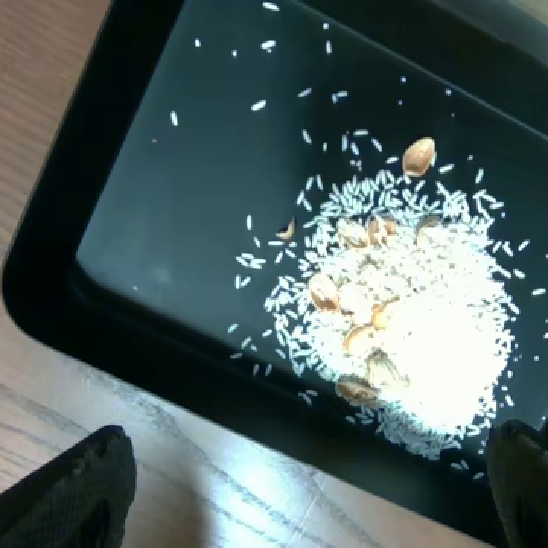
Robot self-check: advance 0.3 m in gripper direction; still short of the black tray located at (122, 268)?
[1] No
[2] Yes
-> 1
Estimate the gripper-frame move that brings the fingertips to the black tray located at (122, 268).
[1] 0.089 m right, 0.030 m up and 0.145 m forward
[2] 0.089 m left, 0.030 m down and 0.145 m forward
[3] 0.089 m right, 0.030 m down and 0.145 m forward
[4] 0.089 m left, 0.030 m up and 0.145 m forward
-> 2
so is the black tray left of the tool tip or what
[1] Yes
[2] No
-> 1
